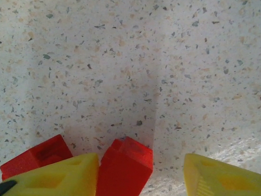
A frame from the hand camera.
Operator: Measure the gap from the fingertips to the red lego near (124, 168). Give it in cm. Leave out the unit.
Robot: 0.9
